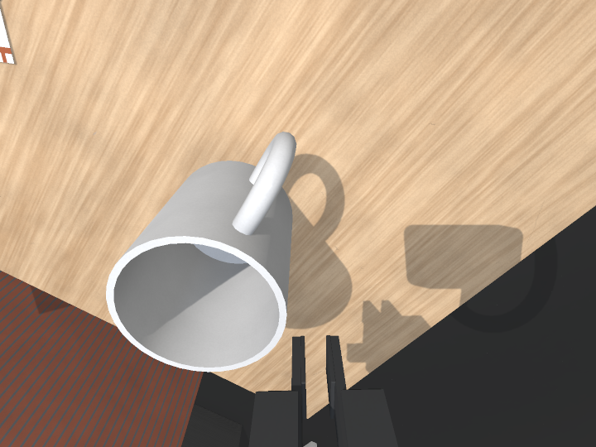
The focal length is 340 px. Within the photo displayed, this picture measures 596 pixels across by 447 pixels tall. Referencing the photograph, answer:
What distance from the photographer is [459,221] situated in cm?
21.3

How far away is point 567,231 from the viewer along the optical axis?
3.979 ft

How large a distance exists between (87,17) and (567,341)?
193.9 centimetres

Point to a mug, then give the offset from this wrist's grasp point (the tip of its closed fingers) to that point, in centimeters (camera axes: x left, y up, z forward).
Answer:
(206,284), offset (6.2, 1.5, 6.9)

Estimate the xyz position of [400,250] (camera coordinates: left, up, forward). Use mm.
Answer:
(-68, -18, 224)

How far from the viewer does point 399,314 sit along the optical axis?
25.1 centimetres

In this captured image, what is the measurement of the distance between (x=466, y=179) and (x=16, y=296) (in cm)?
69.8

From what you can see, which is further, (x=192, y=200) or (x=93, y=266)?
(x=93, y=266)

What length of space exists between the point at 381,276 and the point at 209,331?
4.81 inches

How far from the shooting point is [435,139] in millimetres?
188

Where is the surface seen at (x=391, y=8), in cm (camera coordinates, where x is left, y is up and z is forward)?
(-4.4, 10.2, 15.9)

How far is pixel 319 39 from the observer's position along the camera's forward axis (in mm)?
166

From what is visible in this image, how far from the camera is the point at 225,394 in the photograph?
1690 mm

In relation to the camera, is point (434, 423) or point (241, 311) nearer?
point (241, 311)

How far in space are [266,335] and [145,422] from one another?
0.543 meters

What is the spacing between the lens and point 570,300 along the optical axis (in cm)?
136.5

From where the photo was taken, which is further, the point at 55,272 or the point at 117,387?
the point at 117,387

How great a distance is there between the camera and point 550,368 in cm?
156.4
